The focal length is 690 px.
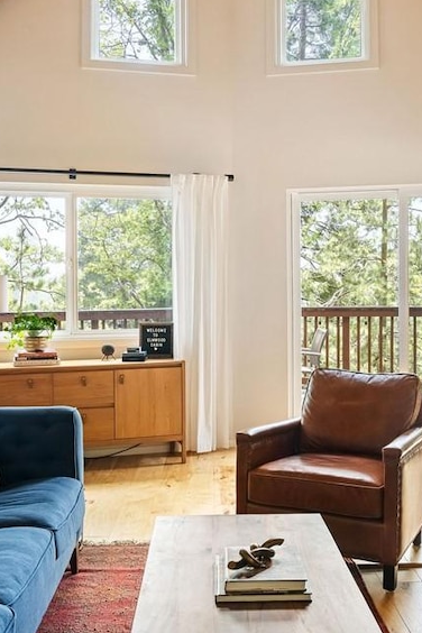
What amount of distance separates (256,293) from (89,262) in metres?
1.28

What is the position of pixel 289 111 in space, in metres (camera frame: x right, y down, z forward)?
(0.59, -1.55, 5.13)

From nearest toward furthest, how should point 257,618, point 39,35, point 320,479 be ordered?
point 257,618
point 320,479
point 39,35

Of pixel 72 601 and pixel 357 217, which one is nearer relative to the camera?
pixel 72 601

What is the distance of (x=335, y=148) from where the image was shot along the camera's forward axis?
5.09m

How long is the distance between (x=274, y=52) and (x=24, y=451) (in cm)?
362

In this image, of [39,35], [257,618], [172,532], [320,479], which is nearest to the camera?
[257,618]

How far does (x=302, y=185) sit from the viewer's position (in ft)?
16.9

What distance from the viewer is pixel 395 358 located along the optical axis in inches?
203

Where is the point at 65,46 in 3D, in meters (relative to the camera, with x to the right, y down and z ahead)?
(-1.05, -1.95, 4.94)

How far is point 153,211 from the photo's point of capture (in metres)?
5.22

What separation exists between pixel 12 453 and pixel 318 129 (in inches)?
132

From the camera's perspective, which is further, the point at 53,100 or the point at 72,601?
the point at 53,100

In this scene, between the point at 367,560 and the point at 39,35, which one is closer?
the point at 367,560

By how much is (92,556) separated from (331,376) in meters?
1.43

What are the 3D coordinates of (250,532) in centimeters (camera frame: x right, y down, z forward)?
(14, 74, 240)

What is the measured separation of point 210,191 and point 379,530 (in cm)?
296

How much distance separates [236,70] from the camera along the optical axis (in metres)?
5.17

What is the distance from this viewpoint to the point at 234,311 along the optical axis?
5.26 meters

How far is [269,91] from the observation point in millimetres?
5142

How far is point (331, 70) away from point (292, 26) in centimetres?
51

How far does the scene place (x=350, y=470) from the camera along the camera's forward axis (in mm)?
2975

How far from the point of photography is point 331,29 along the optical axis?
17.0 ft
